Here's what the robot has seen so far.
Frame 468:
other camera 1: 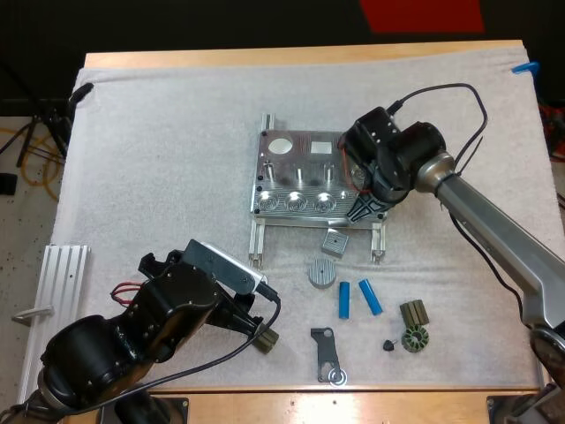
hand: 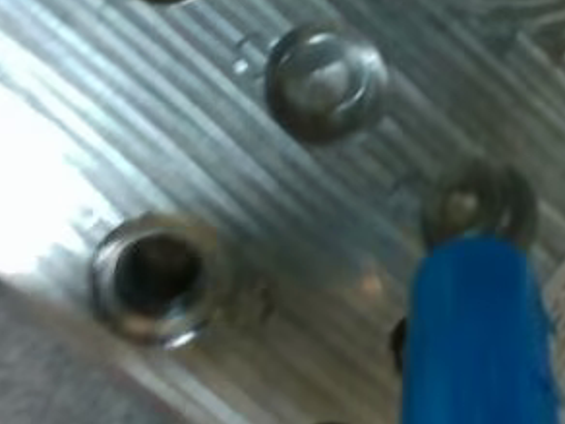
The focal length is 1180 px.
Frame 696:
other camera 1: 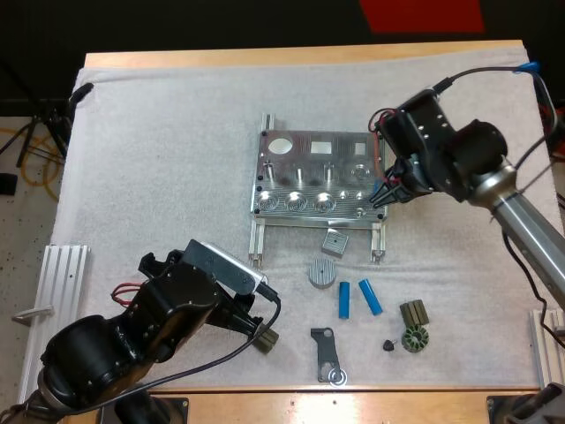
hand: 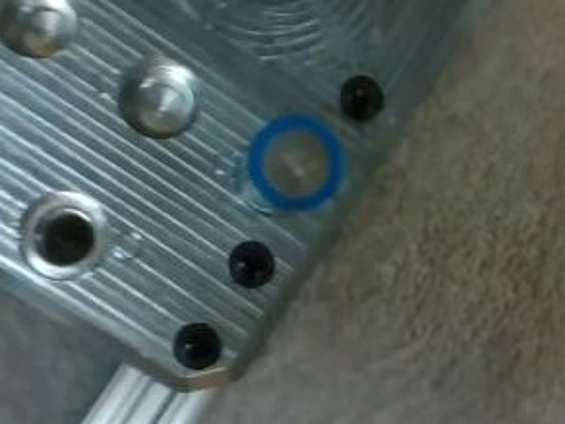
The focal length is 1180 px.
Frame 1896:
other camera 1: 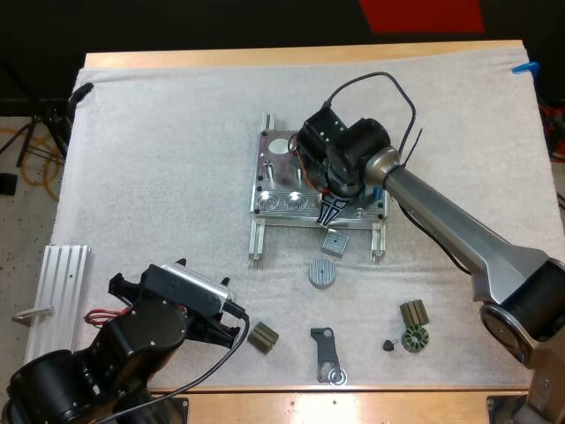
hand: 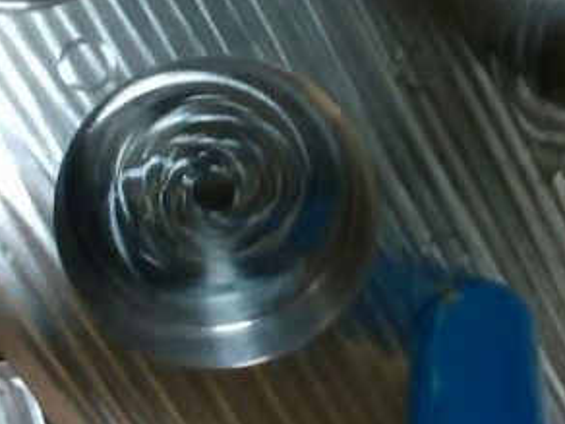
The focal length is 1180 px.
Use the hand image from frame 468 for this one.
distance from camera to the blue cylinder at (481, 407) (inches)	4.1
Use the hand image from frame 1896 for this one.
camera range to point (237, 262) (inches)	6.2
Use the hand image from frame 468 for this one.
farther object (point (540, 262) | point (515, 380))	point (540, 262)
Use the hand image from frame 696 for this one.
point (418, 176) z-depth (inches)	12.9
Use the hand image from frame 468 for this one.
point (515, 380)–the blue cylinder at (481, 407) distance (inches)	0.3
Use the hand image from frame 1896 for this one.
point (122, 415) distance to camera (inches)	6.2
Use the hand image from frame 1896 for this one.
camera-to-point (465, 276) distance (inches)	6.2
